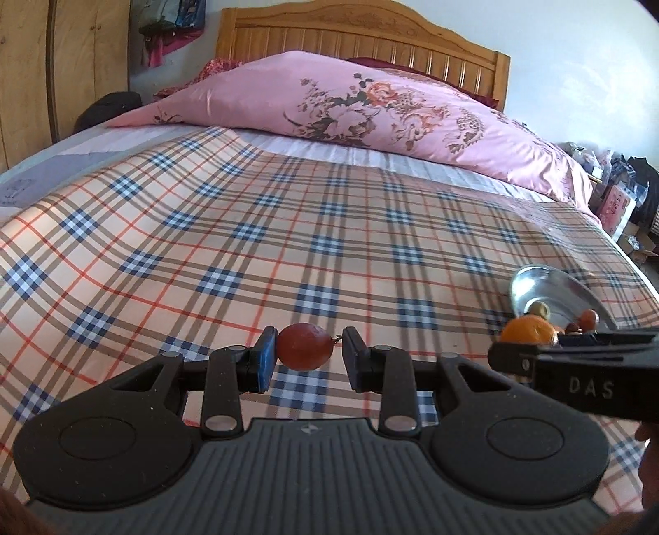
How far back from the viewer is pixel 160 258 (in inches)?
12.42

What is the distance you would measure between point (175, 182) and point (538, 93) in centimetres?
238.3

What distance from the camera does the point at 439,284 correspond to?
0.33 meters

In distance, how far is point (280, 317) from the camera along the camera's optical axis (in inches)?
10.79

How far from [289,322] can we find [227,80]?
0.75m

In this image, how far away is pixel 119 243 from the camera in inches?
12.09

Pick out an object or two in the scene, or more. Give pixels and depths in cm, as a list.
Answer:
- plaid bedspread (254, 229): 38.6 cm
- dark red grape (305, 346): 13.9 cm
- wooden headboard (362, 46): 156.4 cm

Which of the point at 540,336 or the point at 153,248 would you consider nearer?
the point at 540,336

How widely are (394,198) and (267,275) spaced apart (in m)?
0.28

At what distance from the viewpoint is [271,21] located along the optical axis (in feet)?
5.00

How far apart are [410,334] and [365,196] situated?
281 mm

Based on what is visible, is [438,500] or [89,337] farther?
[89,337]

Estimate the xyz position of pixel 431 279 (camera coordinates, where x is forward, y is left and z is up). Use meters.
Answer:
(0.334, -0.133, -0.022)

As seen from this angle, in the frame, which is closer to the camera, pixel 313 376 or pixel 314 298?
pixel 313 376

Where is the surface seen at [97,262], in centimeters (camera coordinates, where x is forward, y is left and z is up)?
(27.4, 23.6, -0.3)

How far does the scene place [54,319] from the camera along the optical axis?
0.21 m

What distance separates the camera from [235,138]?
633 millimetres

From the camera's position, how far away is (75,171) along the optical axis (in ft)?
1.71
